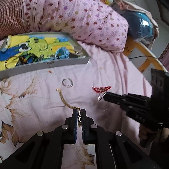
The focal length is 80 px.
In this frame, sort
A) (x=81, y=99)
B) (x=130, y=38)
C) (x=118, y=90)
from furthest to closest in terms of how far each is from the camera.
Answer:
1. (x=130, y=38)
2. (x=118, y=90)
3. (x=81, y=99)

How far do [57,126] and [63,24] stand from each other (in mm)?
434

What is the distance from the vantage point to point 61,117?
0.499 ft

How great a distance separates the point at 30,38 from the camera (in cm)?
27.7

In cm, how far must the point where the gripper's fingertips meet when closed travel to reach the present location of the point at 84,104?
7.0

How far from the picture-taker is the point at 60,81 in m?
0.22

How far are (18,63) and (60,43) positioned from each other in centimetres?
23.8

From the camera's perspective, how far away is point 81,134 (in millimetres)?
144

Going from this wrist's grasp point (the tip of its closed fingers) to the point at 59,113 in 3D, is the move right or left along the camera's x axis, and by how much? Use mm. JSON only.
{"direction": "left", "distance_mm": 44}

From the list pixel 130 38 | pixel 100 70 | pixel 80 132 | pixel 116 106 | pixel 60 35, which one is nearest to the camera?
pixel 80 132

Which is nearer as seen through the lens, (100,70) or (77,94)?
(77,94)

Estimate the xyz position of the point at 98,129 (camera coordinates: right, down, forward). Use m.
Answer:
(0.015, 0.045, 0.072)

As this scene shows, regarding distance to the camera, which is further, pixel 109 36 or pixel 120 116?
pixel 109 36

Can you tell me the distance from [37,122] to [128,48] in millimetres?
745

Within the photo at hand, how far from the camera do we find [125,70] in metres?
0.41

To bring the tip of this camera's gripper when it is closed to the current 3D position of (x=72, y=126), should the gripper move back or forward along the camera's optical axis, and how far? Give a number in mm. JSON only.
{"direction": "back", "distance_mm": 51}

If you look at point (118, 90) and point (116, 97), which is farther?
point (118, 90)

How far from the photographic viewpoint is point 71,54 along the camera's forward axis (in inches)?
10.81

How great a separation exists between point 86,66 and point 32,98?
0.747ft

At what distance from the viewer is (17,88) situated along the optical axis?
14.5cm

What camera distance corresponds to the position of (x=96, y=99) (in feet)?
0.73

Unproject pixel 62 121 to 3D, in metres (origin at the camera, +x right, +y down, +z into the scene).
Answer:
(-0.046, 0.075, 0.148)

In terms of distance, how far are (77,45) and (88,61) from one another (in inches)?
4.22

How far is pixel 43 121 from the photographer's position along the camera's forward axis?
0.429ft

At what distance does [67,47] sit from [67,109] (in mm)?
298

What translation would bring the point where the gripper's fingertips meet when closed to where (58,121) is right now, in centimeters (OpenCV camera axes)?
(-4.2, 3.1, 1.7)

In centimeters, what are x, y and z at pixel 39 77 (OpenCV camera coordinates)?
(-12.2, -2.1, 19.4)
